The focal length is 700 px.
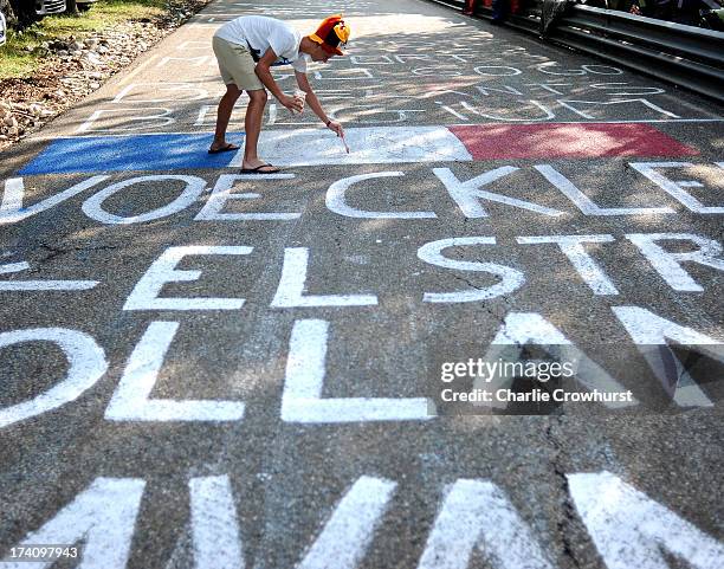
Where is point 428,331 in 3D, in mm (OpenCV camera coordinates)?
(338, 239, 3547)

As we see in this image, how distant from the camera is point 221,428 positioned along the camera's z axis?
2846 millimetres

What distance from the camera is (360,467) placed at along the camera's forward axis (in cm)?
262

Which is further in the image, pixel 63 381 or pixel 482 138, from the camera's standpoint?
pixel 482 138

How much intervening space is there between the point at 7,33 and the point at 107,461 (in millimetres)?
13221

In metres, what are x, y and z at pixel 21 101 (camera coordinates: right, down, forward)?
(-4.45, -2.40, 9.17)

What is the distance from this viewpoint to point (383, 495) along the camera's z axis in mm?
2490

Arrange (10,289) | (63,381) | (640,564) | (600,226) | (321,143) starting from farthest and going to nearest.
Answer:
(321,143) → (600,226) → (10,289) → (63,381) → (640,564)

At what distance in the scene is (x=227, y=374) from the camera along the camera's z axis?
3.22 metres

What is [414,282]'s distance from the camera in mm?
4102

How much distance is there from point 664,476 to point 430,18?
19909mm

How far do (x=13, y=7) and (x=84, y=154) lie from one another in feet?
37.4

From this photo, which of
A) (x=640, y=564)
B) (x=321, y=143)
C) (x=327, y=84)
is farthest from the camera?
(x=327, y=84)

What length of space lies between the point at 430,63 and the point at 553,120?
4789 mm

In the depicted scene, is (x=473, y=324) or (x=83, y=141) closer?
(x=473, y=324)

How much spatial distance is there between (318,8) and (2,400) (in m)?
22.2

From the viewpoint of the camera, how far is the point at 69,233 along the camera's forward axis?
495 centimetres

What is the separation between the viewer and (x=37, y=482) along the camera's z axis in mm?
2594

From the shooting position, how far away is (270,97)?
9477mm

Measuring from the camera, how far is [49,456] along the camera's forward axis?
272cm

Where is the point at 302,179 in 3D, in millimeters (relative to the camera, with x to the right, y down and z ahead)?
(-523, -921, 6137)

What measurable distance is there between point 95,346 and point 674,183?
15.4ft

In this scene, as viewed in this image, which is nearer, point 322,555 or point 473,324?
point 322,555
